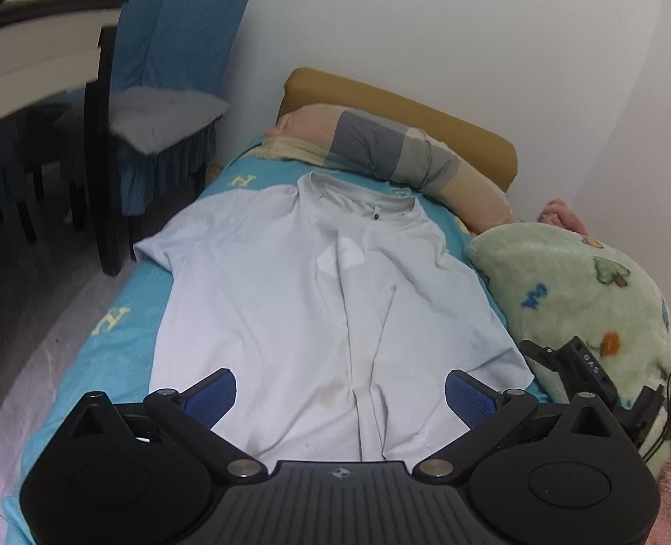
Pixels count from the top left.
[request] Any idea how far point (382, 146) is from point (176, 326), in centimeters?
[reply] 61.1 cm.
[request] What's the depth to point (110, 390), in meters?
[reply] 0.239 m.
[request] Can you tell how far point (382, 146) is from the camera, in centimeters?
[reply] 72.5 cm.
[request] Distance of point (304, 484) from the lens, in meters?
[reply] 0.053 m.
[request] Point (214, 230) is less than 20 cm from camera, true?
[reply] Nope.
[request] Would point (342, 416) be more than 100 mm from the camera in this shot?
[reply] Yep.
